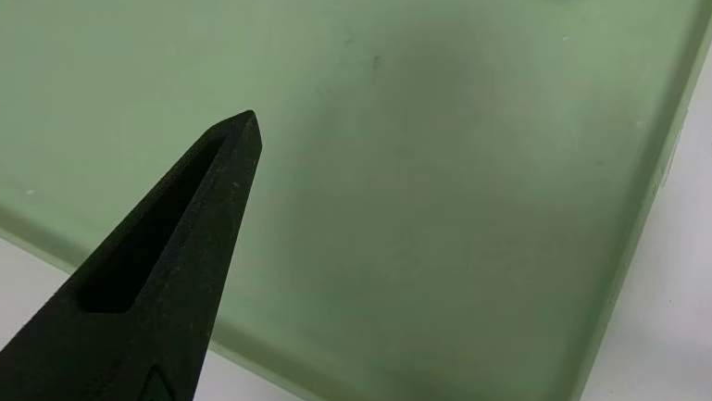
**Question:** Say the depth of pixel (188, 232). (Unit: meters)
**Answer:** 0.091 m

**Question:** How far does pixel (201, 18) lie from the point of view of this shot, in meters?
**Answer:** 0.247 m

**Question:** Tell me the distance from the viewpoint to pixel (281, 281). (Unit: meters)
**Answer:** 0.217 m

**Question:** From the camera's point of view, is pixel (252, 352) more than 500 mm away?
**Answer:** no

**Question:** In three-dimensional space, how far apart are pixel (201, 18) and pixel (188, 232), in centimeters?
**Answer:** 17.9 cm

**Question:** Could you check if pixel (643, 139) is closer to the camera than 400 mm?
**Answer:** yes

